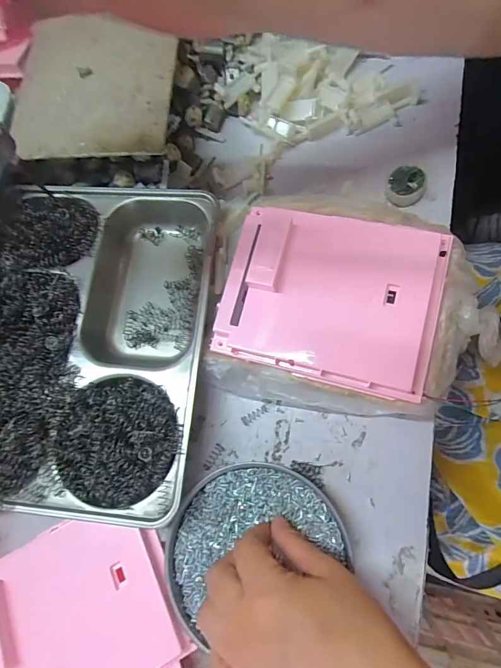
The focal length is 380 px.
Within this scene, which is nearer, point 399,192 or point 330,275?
point 330,275

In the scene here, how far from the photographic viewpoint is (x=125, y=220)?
1.205 ft

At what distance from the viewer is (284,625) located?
201 millimetres

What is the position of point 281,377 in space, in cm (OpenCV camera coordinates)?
(2.4, 3.4, 29.8)

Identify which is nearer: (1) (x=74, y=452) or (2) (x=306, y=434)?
(1) (x=74, y=452)

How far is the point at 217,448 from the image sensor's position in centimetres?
32.6

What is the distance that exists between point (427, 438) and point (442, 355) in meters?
0.071

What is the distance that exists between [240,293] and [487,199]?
86.0 cm

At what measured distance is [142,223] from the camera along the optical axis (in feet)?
1.231

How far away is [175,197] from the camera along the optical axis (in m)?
0.356

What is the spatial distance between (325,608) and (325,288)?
0.200 metres

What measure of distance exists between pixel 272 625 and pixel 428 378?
0.184m

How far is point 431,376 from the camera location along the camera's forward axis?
275 millimetres

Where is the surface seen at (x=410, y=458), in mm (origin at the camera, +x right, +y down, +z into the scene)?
(126, 98, 302)

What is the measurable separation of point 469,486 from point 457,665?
29.0 cm

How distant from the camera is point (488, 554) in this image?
0.347 metres

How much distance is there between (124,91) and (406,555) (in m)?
0.446

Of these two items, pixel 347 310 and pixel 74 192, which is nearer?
pixel 347 310

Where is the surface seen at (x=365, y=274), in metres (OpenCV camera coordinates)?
(0.085, -0.044, 0.283)

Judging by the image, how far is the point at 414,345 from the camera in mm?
273

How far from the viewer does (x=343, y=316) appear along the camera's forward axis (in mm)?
281
